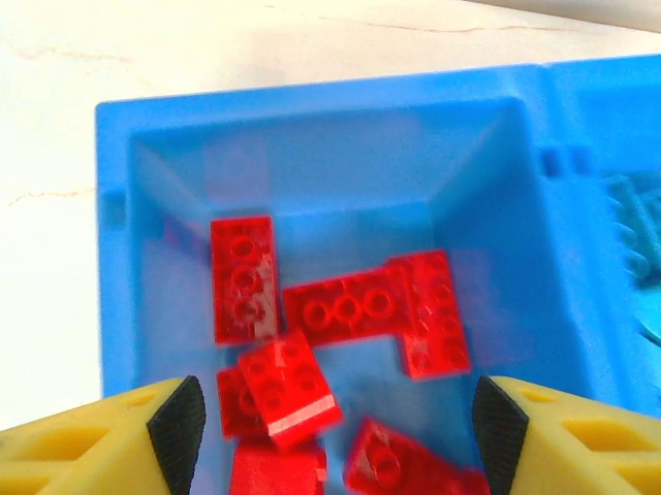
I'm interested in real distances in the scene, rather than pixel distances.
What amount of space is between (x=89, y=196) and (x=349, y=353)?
0.177 m

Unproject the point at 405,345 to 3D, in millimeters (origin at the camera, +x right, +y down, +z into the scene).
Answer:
(38, 51, 207)

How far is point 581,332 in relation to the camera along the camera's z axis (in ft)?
0.406

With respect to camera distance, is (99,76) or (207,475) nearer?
(207,475)

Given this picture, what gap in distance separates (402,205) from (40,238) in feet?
0.685

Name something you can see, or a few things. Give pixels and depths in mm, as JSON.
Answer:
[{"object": "red bricks", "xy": [346, 307], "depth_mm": 204}, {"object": "central divider wall", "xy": [539, 227], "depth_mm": 136}]

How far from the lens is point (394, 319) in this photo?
20.7 centimetres

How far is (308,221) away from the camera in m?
0.234

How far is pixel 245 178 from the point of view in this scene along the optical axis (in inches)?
6.90

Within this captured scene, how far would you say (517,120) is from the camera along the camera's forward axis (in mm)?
140

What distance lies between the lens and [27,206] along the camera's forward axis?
23.4 centimetres

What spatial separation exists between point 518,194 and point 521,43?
7.16 inches

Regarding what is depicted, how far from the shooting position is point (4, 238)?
0.754 feet

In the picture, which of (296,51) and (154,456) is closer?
(154,456)

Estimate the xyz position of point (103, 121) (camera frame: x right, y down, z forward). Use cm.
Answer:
(-7.3, -4.0, 12.9)

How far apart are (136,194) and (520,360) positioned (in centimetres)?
15.2

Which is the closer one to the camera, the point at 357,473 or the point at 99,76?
the point at 357,473

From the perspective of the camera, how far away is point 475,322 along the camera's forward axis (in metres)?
0.194
